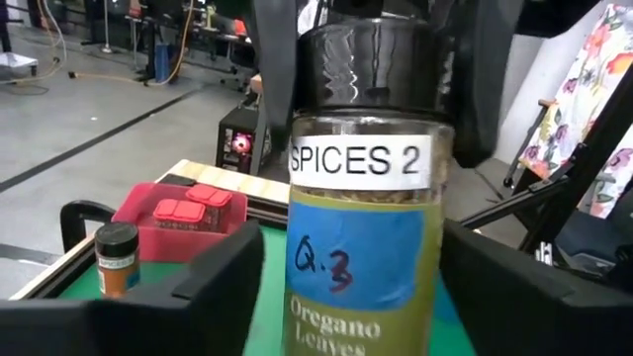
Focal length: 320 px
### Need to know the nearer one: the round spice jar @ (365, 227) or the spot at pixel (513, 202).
round spice jar @ (365, 227)

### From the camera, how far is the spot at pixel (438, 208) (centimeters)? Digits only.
8.3

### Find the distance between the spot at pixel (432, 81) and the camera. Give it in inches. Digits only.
3.1

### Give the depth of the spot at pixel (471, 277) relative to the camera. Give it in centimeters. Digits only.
8.4

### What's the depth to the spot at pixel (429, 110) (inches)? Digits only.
3.1

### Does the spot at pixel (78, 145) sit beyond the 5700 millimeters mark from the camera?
No.

